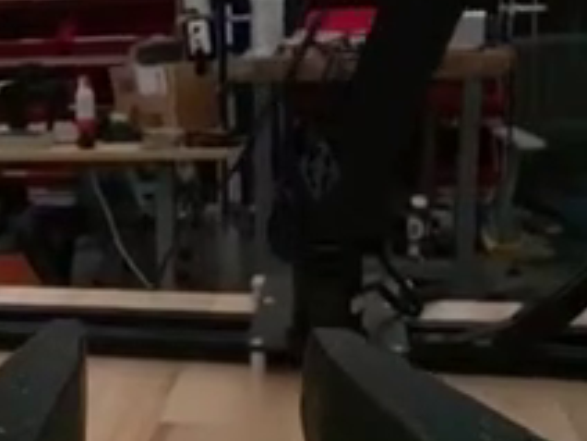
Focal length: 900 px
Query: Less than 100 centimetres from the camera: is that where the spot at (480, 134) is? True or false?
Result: false
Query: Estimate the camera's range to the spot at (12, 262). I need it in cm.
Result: 278.9 centimetres
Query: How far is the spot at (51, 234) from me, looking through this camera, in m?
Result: 2.984 metres
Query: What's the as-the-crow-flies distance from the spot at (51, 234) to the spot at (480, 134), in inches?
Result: 56.2 inches
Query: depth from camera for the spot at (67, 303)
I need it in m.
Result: 0.826 metres
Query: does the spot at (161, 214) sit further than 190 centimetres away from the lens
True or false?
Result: true
